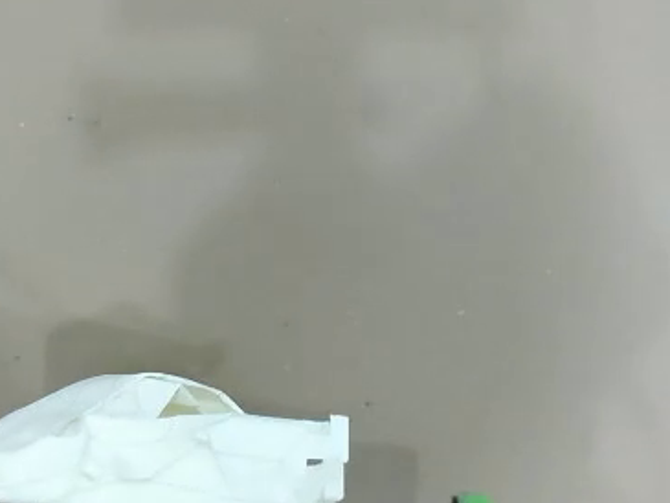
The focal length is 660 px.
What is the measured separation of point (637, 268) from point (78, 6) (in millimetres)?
131

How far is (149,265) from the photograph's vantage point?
0.429 feet

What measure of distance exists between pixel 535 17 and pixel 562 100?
18 mm

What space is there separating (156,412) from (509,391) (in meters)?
0.08

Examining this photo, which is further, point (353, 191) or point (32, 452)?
point (353, 191)

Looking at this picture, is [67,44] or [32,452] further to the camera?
[67,44]

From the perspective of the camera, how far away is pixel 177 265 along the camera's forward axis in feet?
0.43

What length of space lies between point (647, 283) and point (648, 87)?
45mm

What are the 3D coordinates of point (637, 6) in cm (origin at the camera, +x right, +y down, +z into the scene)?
(6.6, -5.4, 12.9)

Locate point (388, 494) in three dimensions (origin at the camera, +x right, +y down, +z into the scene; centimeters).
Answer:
(1.3, 5.7, 14.9)

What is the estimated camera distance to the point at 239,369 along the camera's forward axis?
0.14 m

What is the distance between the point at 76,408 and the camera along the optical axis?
0.317 ft

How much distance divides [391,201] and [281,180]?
0.073 feet

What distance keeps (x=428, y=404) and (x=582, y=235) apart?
0.166 ft

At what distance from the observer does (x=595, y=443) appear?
0.15m

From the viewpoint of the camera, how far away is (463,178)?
0.13 meters

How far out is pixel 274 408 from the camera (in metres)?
0.14

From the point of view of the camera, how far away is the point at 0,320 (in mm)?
130

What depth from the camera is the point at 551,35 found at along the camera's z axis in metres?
0.13

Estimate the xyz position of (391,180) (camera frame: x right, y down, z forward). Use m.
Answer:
(0.011, -0.014, 0.132)
